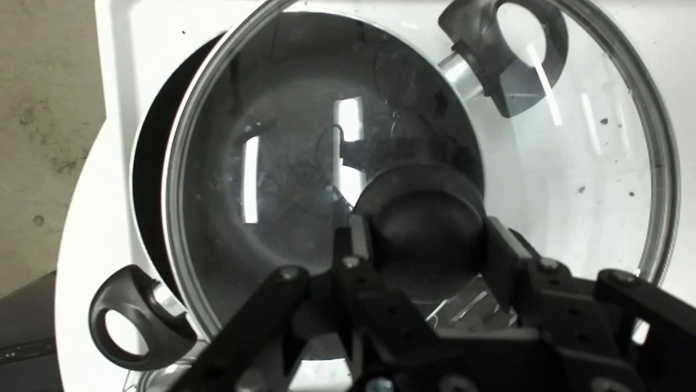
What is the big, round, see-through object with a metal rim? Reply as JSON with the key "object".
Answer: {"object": "glass lid"}
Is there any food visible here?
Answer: No, none is visible.
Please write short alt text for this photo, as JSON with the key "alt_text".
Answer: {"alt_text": "A black robotic gripper at the knob of a clear pot lid, above a dark two-handled pot on a white surface."}
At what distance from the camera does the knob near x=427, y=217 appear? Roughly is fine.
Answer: 15 centimeters
